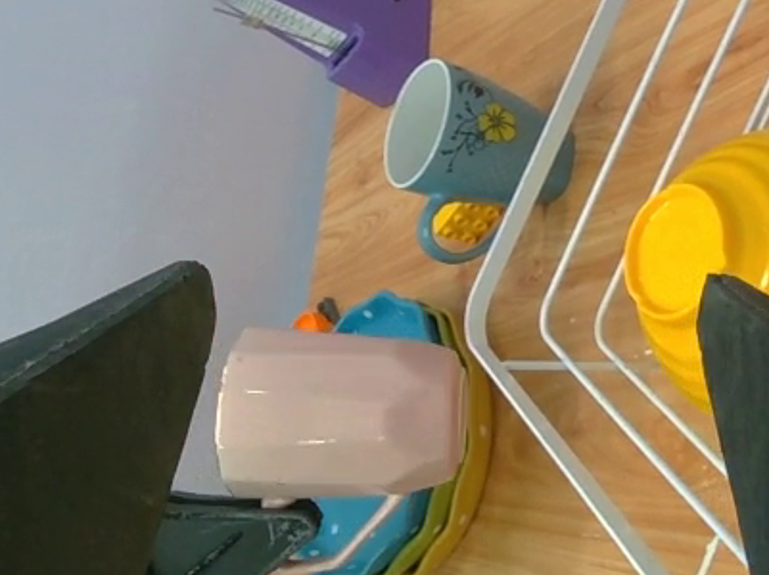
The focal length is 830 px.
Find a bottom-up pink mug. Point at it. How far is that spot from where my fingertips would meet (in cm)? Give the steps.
Where the fingertips would meet: pixel (451, 284), depth ≈ 14.9 cm
Bottom-up pink mug: pixel (342, 401), depth ≈ 37.8 cm
Forward = object depth − fingertip depth = 37.8 − 14.9 = 22.9 cm
Right of the fingertips ≈ -5.9 cm
Down from the fingertips ≈ 8.2 cm
Distance = √(forward² + right² + down²) = √(22.9² + (-5.9)² + 8.2²) = 25.0 cm
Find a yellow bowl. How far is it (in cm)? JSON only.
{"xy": [766, 217], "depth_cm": 30.7}
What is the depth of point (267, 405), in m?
0.38
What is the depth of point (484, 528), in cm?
51.3
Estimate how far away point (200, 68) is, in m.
0.92
